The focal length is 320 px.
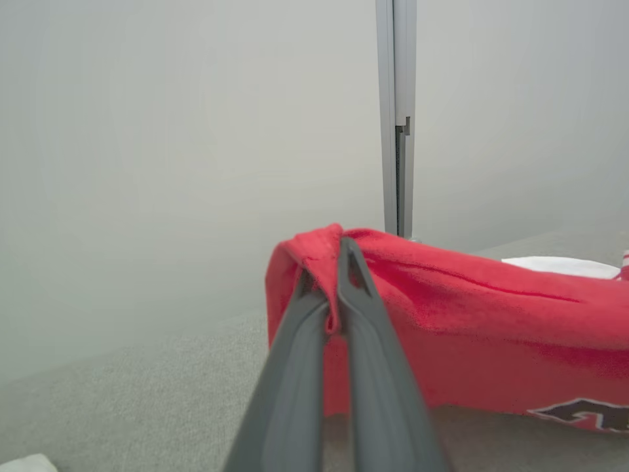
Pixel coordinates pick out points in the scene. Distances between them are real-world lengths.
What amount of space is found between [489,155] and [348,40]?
14.67 inches

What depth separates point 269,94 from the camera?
0.52 m

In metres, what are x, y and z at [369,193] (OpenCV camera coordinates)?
(0.109, -0.085, 0.624)

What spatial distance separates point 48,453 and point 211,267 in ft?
1.28

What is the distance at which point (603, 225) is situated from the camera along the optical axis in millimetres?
426

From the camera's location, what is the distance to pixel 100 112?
48.5 centimetres

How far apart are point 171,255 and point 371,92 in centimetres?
46.1

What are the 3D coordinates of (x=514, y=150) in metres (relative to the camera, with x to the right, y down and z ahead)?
(0.431, -0.184, 0.645)

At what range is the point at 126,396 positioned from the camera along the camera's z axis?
297mm

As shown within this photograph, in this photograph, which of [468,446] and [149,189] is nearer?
[468,446]

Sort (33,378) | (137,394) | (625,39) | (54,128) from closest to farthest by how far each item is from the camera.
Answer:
(137,394) < (33,378) < (54,128) < (625,39)

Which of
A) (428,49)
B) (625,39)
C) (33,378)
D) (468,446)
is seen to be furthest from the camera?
(625,39)

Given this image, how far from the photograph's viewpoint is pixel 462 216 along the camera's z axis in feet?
2.28

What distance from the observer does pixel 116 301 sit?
0.62 meters

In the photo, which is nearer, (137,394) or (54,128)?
(137,394)

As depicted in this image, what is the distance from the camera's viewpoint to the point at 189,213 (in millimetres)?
577

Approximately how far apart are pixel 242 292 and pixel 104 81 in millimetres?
420

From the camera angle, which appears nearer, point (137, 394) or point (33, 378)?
point (137, 394)

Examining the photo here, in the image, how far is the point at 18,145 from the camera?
484 millimetres

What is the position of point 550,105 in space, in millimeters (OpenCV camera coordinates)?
(494, -275, 613)

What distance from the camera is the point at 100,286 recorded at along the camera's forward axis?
0.60 m

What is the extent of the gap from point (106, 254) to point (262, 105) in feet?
1.22

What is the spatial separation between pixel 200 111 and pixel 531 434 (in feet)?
1.81
